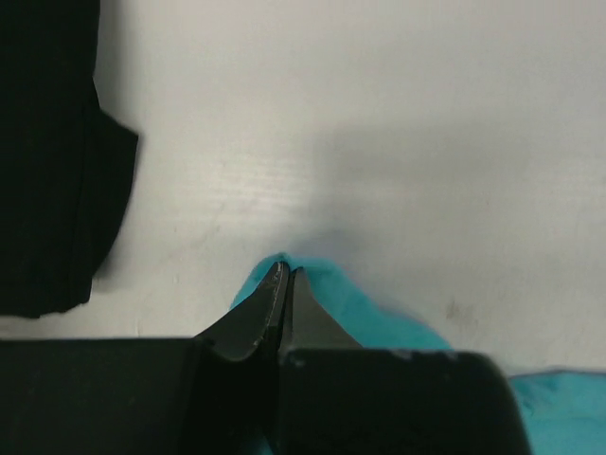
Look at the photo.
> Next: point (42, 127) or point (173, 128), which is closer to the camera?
point (42, 127)
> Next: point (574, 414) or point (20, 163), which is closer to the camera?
point (20, 163)
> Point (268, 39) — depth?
approximately 0.205 meters
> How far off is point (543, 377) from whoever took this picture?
approximately 0.212 meters
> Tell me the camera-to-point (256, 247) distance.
approximately 0.218 meters
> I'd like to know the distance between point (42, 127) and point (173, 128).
approximately 0.064 meters
